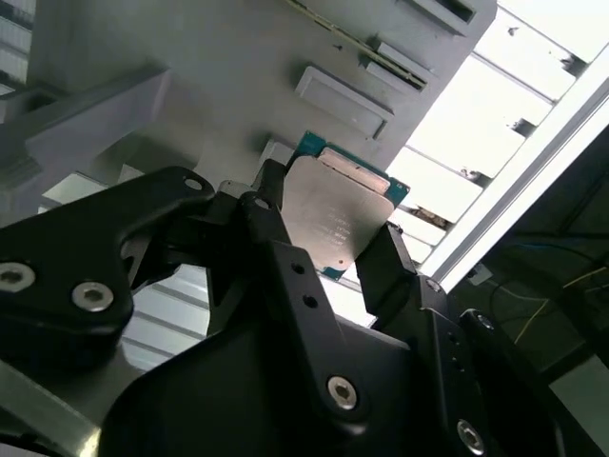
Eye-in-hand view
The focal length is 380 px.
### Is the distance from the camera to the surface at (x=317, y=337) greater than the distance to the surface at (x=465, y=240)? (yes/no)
no

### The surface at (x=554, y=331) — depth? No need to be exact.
~143 centimeters

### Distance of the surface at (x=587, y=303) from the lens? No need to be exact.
~130 centimeters

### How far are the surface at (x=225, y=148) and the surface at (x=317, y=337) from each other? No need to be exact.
~19 centimeters

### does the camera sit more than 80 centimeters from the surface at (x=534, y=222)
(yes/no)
yes

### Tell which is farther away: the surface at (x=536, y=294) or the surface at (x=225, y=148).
the surface at (x=536, y=294)

